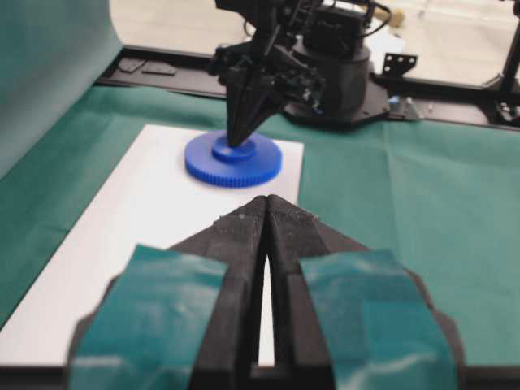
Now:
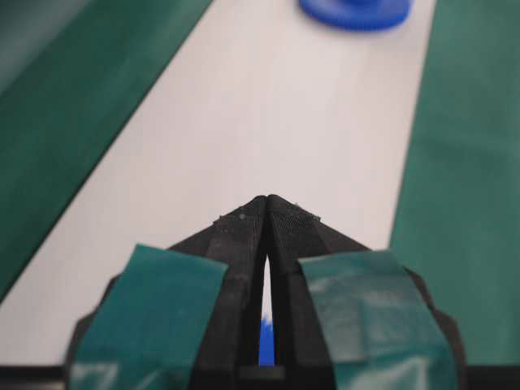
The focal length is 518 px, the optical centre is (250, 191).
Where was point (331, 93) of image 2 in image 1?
hidden
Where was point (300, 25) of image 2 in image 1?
[187, 188]
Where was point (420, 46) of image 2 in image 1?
[288, 195]
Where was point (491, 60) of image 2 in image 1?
[348, 200]
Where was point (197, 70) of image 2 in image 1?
[97, 233]
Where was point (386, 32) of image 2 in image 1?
[260, 187]
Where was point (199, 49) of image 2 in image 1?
[99, 215]
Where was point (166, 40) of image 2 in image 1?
[69, 211]
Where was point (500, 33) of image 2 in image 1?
[352, 179]
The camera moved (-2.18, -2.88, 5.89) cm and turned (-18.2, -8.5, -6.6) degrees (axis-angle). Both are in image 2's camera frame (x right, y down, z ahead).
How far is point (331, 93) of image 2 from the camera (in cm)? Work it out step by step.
Match in image 1: hidden, so can't triangulate
Estimated depth: about 41.8 cm
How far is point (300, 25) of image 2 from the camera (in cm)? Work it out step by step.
Match in image 1: (187, 188)
Lens distortion: small
Corrected for the turn = (187, 188) rotated by (18.2, 8.5, 6.6) degrees = (274, 15)
Parallax in x = 274 - 300 = -26 px
Pixels from centre = 274 - 250 = 24 px
Depth = (focal length * move right - pixels from centre * move ahead) / parallax = (518 * (-2.18) - 24 * 5.89) / (-26) = (-1129.24 - 141.36) / (-26) = -1270.6 / (-26) = 48.9 cm
